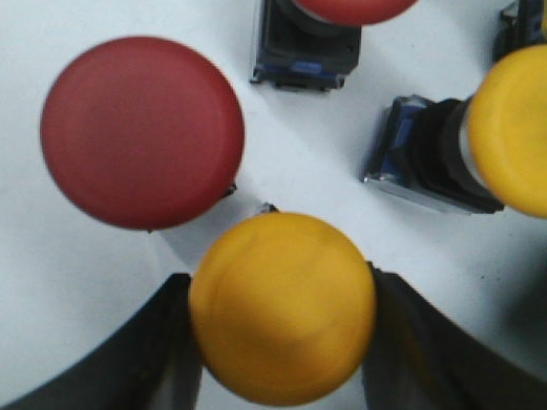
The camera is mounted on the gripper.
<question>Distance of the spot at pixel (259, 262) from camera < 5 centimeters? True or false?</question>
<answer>false</answer>
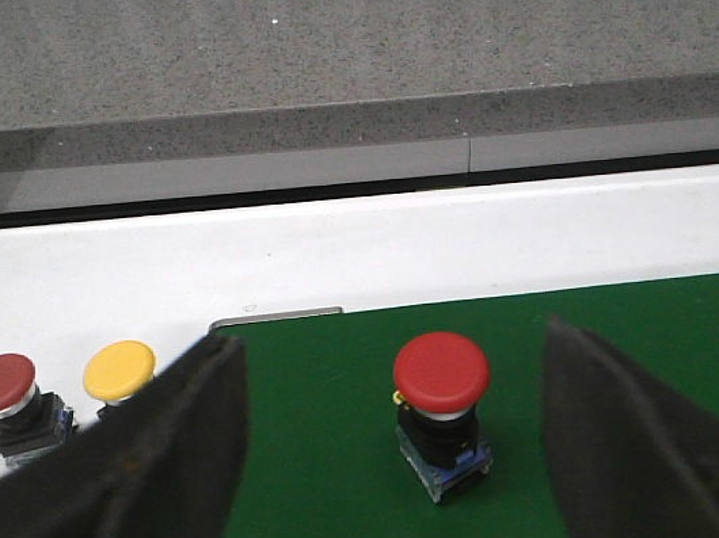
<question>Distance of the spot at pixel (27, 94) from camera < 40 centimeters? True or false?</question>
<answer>false</answer>
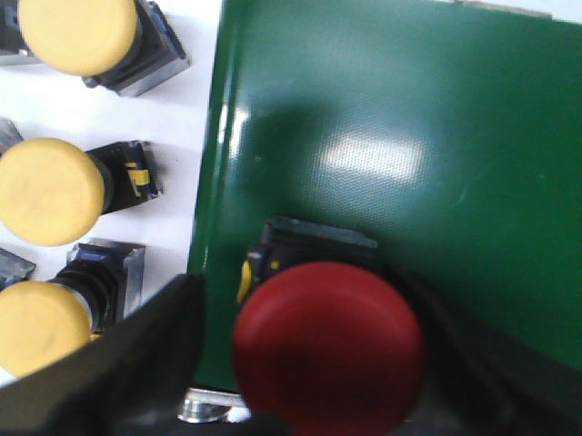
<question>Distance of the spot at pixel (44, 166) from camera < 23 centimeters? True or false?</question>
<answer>true</answer>
